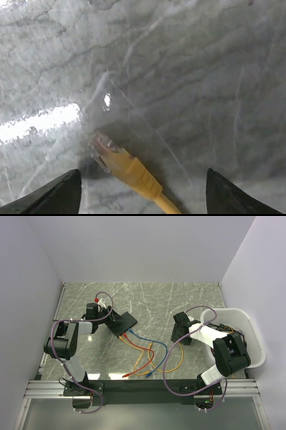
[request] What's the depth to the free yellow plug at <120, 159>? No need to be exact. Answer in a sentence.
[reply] The picture puts the free yellow plug at <120, 159> at a depth of 6 in.
